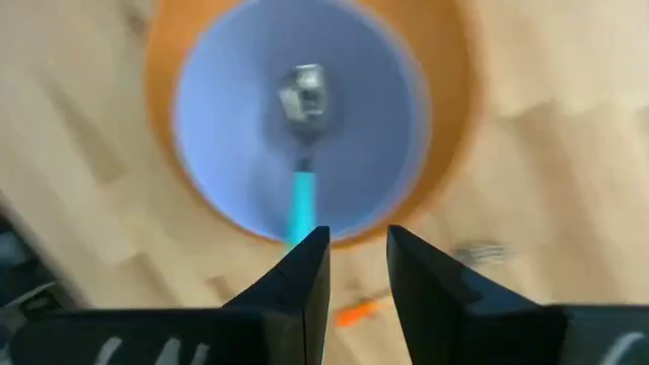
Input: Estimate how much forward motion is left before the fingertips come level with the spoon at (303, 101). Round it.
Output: 16 cm
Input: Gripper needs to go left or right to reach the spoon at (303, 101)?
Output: Left
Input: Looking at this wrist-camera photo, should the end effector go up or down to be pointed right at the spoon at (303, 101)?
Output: Up
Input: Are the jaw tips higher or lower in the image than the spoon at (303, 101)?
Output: Lower
